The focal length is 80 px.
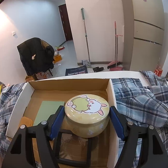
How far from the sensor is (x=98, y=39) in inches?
49.00

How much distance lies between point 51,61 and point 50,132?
145.5cm

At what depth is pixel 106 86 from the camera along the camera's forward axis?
0.602ft

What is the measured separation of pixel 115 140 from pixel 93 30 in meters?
1.456

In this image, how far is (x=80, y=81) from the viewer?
0.182 m

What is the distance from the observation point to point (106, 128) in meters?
0.131

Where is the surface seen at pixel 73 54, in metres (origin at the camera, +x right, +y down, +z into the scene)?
(-0.317, -0.888, 2.243)

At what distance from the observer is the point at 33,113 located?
0.173 metres

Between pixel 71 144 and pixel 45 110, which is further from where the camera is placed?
pixel 45 110

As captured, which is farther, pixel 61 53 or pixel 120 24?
pixel 61 53

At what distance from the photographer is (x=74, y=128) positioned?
0.329 feet

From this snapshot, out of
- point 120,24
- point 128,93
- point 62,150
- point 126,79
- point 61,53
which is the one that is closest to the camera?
point 62,150

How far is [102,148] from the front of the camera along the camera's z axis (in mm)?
104

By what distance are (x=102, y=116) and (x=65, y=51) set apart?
2764 millimetres

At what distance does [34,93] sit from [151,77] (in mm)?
384

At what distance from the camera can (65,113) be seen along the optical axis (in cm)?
10.8

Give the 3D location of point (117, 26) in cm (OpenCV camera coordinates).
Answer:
(54.6, -98.2, 99.4)
